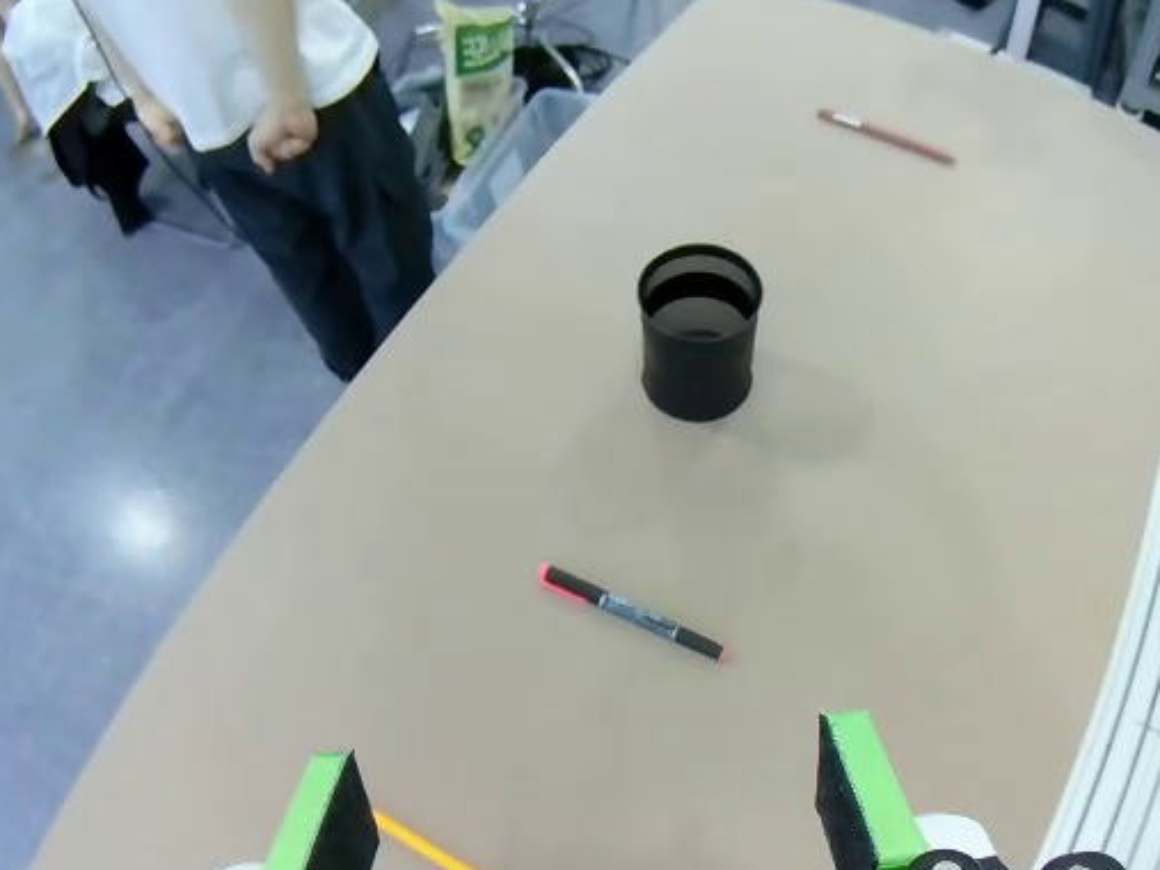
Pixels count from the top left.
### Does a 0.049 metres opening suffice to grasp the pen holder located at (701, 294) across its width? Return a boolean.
false

